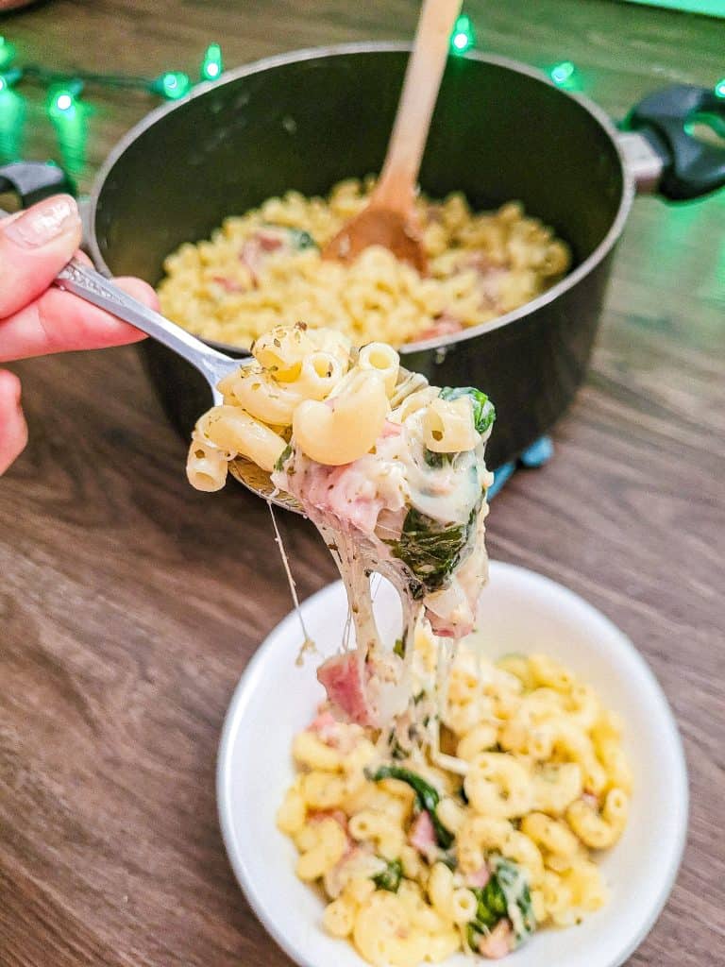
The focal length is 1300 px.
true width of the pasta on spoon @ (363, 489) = 8.1 cm
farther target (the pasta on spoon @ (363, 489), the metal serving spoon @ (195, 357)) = The metal serving spoon
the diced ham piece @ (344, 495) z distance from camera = 35.2 cm
